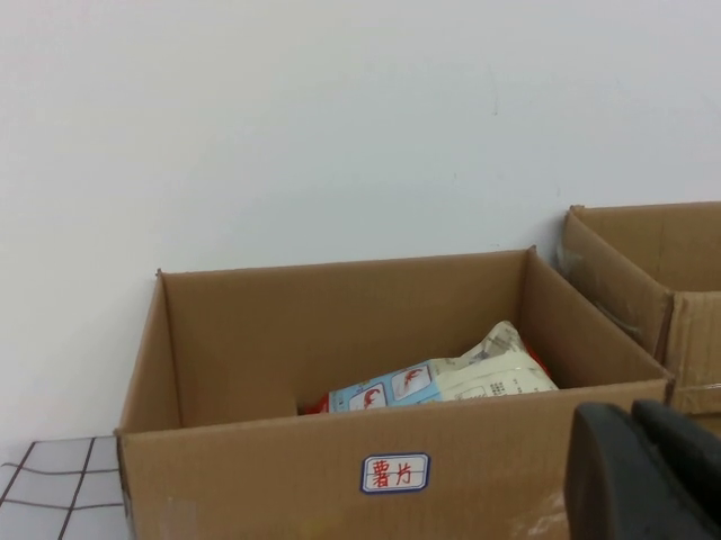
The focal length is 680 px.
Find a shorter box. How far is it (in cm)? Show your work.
Position in the image: (283, 471)
Opposite edges: (128, 395), (664, 395)
Size in pixels = 664 - 128 = 536 px
Physical size ≈ 30.1 cm
Depth = focal length · physical size / size in pixels = 680 · 30.1 / 536 = 38.2 cm
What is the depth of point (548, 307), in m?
0.536
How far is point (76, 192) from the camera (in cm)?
50.1
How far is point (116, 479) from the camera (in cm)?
53.9
